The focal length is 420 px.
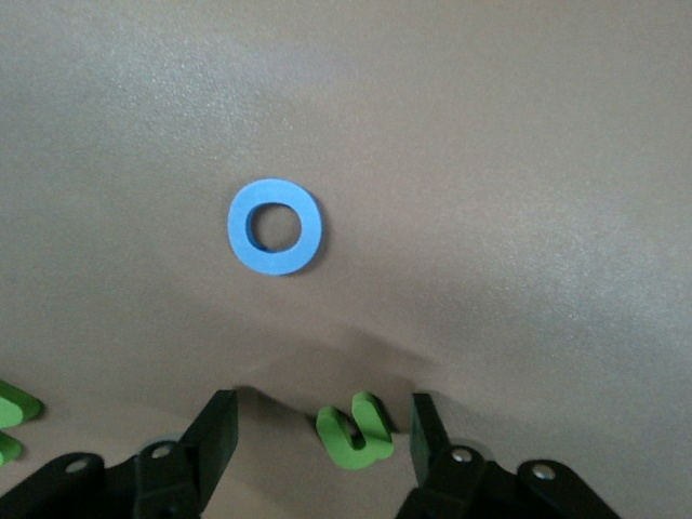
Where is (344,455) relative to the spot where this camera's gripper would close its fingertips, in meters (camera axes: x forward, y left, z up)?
(-0.013, -0.008, -0.007)

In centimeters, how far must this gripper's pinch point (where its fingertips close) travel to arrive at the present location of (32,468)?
11.7

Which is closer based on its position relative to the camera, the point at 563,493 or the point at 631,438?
the point at 563,493

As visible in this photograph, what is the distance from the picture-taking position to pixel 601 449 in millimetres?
155

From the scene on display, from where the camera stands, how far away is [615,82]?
13.6cm

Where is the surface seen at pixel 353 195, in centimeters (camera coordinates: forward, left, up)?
(14.5, -0.1, 2.4)

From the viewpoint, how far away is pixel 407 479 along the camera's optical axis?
0.525 ft

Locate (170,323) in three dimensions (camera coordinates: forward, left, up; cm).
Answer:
(15.5, 6.6, -2.2)

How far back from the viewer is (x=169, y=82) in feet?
0.465

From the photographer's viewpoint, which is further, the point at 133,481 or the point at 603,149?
the point at 603,149

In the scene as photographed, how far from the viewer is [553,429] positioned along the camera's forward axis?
15.5cm

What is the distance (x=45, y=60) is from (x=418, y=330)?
15.9cm

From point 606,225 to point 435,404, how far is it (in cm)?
8.7

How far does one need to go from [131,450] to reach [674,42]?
9.44 inches

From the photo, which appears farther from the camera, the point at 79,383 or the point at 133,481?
the point at 79,383

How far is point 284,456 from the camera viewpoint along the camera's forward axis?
0.528ft

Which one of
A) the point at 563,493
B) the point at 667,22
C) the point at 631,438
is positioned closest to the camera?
the point at 563,493

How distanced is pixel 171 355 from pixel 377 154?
0.106 m

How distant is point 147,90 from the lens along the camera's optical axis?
142 millimetres

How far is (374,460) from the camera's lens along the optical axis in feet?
0.497

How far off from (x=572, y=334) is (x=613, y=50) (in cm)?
9.6

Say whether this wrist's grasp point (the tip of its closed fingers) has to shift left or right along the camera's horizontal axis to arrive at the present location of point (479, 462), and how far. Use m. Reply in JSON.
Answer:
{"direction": "right", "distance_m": 0.045}

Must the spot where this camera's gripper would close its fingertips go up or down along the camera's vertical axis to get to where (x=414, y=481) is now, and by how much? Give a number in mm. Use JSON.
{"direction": "down", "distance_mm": 21}

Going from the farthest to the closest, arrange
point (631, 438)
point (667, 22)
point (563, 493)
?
1. point (631, 438)
2. point (667, 22)
3. point (563, 493)

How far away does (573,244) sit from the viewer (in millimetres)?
144

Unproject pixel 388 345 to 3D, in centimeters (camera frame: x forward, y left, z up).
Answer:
(15.2, -1.4, -2.9)

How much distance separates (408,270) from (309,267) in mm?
35
